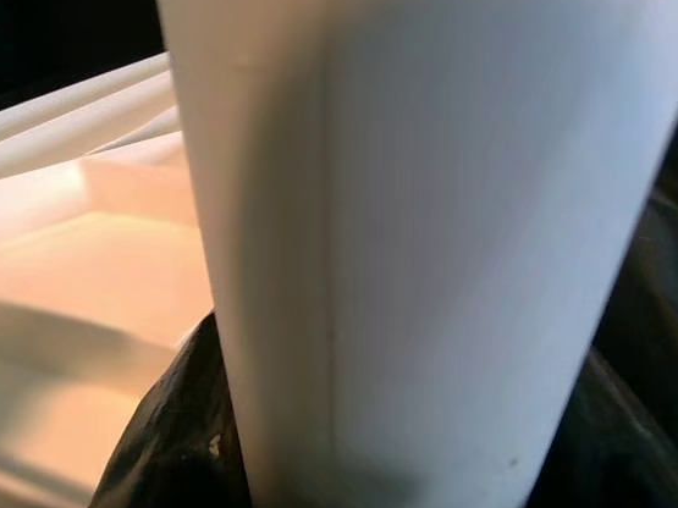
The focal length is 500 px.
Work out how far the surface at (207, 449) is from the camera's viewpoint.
~57 mm.

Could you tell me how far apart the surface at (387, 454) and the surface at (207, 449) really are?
~21 mm.

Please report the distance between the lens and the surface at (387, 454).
~53 mm.

